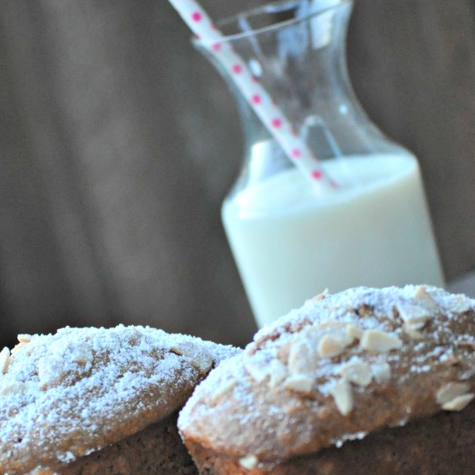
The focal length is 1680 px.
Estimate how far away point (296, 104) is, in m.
0.62
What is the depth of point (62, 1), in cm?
78.9
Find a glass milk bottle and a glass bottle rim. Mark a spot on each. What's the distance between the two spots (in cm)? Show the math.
Glass milk bottle: at (350, 154), depth ~ 62.9 cm
Glass bottle rim: at (281, 13), depth ~ 61.5 cm
Offset in the image plane ~ 5.7 cm
Depth offset = 62.9 - 61.5 = 1.4 cm
Total distance = sqrt(offset in the image plane**2 + depth offset**2) = sqrt(5.7**2 + 1.4**2) = 5.9 cm
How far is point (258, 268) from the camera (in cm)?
64.8
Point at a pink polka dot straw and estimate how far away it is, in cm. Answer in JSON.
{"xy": [197, 20], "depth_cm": 60.5}
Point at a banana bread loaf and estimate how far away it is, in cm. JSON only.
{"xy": [68, 437], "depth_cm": 47.8}
